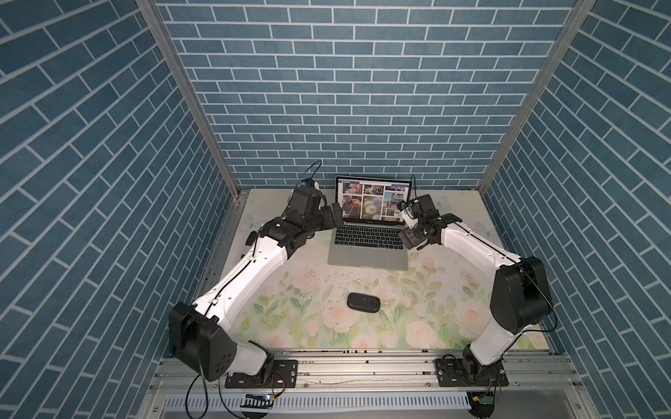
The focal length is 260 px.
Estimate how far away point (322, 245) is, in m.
1.040
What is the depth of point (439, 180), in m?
1.222
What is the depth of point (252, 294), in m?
0.480
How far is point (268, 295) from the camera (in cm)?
90.3
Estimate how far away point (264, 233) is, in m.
0.537
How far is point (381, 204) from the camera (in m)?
1.050
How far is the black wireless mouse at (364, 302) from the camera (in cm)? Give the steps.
Edge pixels: (347, 300), (380, 305)
Actual size ~ 11.2 cm
Size in pixels = sqrt((380 - 347)**2 + (305 - 300)**2) = 33 px
Distance from the camera = focal length * actual size / size in pixels = 260 * 11.2 / 33 = 88.2 cm
